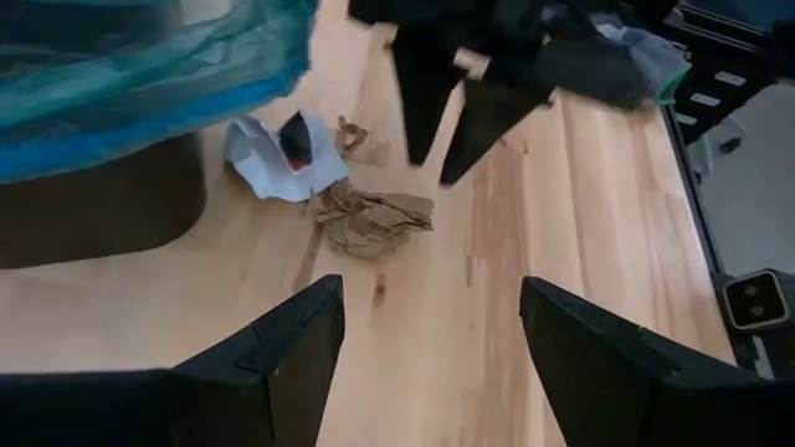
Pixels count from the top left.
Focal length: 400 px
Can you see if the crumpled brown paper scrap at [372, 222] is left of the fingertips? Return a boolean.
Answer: True
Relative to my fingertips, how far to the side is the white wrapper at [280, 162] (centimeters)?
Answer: Measured left/right from the fingertips, the white wrapper at [280, 162] sits 10.6 cm to the left.
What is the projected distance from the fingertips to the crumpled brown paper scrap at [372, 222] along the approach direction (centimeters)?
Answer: The forward distance from the fingertips along the gripper's pointing direction to the crumpled brown paper scrap at [372, 222] is 18.1 cm.
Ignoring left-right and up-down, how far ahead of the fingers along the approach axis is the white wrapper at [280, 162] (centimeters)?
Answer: For the fingertips to be even with the white wrapper at [280, 162], the arm must advance 21.7 cm.
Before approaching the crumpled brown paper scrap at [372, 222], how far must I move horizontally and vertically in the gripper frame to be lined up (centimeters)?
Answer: In the gripper's frame, pointing the fingers straight at the crumpled brown paper scrap at [372, 222] calls for a shift of 3.2 cm to the left and 4.2 cm down.
